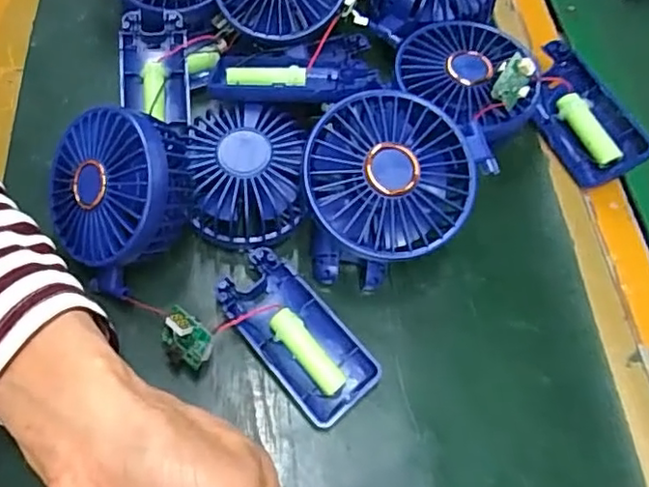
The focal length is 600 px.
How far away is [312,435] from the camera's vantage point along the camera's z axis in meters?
0.33

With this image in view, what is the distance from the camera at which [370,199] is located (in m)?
0.31

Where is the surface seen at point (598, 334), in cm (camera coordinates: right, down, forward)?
(14.5, 4.6, 37.0)

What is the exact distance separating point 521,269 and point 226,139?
0.612 ft

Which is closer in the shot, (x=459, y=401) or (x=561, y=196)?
(x=459, y=401)

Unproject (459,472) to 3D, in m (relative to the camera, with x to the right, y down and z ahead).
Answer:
(0.063, 0.109, 0.335)

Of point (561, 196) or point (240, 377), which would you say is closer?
point (240, 377)

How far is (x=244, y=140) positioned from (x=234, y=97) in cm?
2.9

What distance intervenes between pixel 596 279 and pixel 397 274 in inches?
4.41

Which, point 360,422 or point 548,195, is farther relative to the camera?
point 548,195

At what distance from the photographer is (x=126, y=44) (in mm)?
380

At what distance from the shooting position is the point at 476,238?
1.243 ft

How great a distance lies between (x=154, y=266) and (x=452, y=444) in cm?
18.4

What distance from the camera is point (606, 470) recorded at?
1.128ft

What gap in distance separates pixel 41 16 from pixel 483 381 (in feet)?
1.30

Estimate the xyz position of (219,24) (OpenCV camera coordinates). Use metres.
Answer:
(-0.073, -0.153, 0.400)

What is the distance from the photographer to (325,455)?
330 millimetres

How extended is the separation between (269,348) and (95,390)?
0.12 m

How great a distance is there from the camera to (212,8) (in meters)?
0.40

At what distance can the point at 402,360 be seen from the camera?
35.2cm

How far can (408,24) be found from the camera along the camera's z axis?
0.41m
